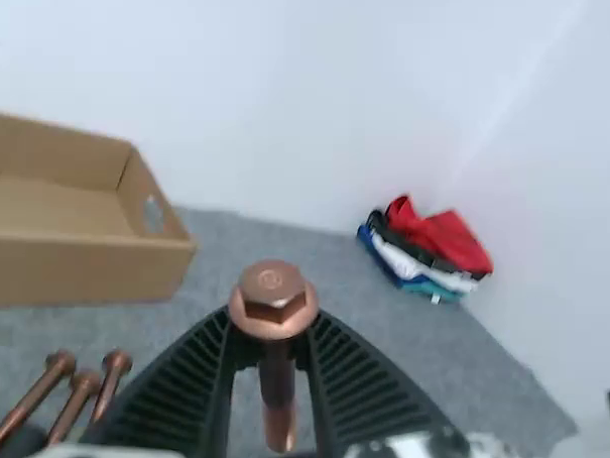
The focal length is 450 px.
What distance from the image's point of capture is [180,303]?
42.7 centimetres

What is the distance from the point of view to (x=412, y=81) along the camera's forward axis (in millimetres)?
647

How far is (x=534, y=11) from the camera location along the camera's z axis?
0.679 m

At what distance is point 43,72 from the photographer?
42.8 centimetres

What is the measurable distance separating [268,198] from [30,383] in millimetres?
404

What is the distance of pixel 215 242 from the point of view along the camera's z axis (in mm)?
547

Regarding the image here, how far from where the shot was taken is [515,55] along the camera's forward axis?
71.4cm

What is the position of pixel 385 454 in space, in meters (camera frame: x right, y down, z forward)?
(0.013, 0.036, 0.074)

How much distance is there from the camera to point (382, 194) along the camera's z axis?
76.2cm

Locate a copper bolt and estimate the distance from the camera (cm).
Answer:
(268,324), 11.5 cm

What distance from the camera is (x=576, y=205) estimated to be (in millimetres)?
651

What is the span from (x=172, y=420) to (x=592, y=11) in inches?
31.92

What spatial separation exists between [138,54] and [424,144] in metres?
0.457

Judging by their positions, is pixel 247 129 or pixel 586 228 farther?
pixel 586 228

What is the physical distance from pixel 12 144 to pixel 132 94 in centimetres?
12.4

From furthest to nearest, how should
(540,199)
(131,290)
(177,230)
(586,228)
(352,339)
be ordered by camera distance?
(540,199)
(586,228)
(177,230)
(131,290)
(352,339)

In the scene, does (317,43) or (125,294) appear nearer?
(125,294)

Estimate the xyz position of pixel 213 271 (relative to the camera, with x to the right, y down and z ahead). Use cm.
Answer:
(-10.0, 4.7, 49.4)
